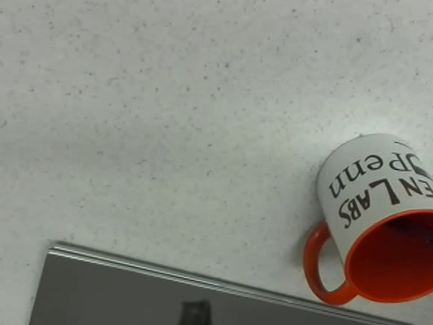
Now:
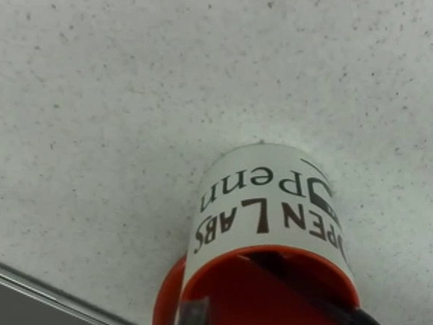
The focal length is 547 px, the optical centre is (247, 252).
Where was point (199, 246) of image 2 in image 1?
[348, 222]
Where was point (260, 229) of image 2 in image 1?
[393, 202]
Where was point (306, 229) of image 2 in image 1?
[423, 194]
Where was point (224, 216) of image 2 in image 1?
[360, 197]
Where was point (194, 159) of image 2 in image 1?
[311, 159]
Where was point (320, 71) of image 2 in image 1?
[398, 76]
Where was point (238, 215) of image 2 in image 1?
[371, 194]
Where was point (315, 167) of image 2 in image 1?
[404, 144]
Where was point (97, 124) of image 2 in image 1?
[239, 151]
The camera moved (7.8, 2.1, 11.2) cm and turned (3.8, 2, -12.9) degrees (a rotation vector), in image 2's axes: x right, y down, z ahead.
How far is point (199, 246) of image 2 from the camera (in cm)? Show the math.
Match in image 1: (348, 222)
Lens distortion: small
Without the rotation = (348, 222) rotated by (-3.8, -2, 12.9) degrees = (329, 279)
Parallax in x = 329 - 199 = 130 px
Pixels from centre = 329 - 247 = 82 px
Depth = (focal length · move right - pixels from centre · move ahead) / parallax = (547 · 7.8 - 82 · 11.2) / 130 = (4266.6 - 918.4) / 130 = 3348.2 / 130 = 25.8 cm
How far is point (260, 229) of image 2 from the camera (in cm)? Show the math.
Match in image 1: (393, 202)
Lens distortion: small
Without the rotation = (393, 202) rotated by (-3.8, -2, 12.9) degrees = (376, 270)
Parallax in x = 376 - 260 = 116 px
Pixels from centre = 376 - 247 = 129 px
Depth = (focal length · move right - pixels from centre · move ahead) / parallax = (547 · 7.8 - 129 · 11.2) / 116 = (4266.6 - 1444.8) / 116 = 2821.8 / 116 = 24.3 cm
